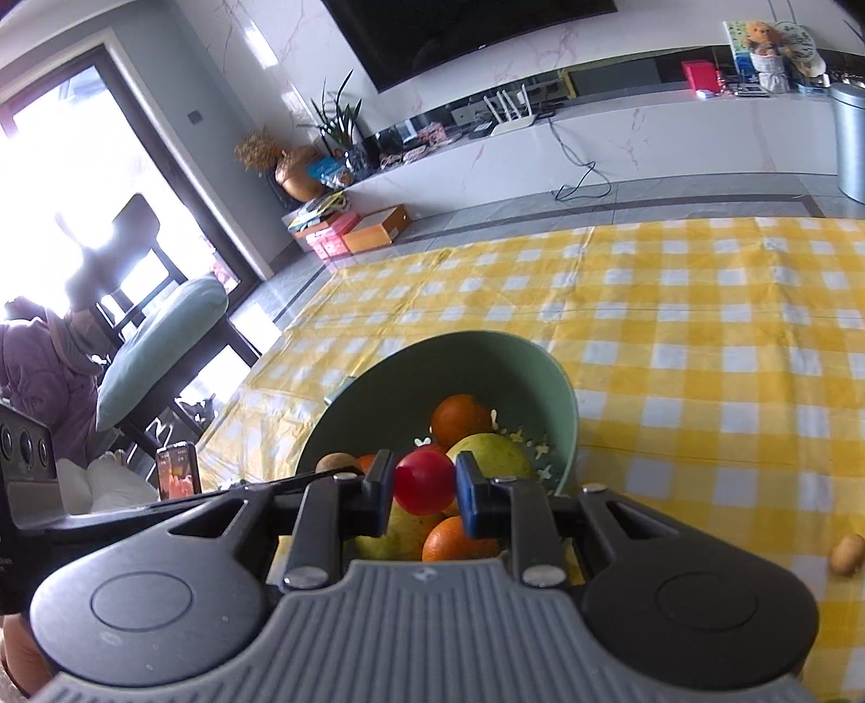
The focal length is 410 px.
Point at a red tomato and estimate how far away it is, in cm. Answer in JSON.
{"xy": [425, 482], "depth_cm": 13.0}
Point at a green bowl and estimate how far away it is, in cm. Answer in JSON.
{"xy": [385, 409], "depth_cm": 33.0}
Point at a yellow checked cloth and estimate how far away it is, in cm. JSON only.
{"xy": [710, 345], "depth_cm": 27.4}
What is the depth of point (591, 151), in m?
1.342
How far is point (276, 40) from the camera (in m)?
1.649
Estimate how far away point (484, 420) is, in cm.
29.9
